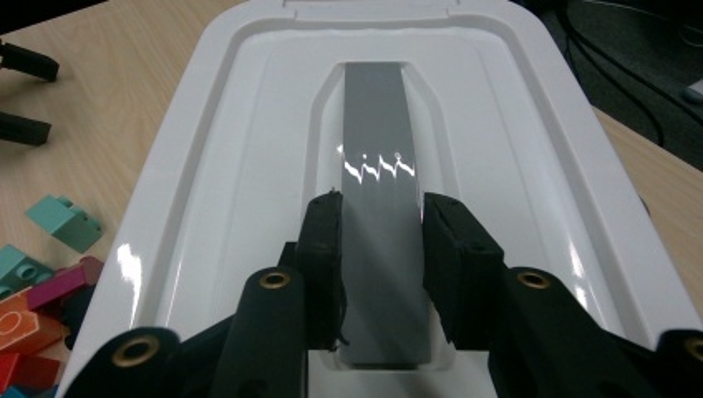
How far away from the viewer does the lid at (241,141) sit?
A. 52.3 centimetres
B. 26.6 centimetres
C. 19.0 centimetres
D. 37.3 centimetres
C
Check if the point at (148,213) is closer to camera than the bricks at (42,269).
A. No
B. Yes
B
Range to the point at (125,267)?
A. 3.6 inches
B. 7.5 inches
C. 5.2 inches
C
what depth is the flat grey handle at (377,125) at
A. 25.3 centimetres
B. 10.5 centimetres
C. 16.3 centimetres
C
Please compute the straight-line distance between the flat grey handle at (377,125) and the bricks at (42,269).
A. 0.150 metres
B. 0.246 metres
B
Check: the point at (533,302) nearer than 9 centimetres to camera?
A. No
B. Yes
B
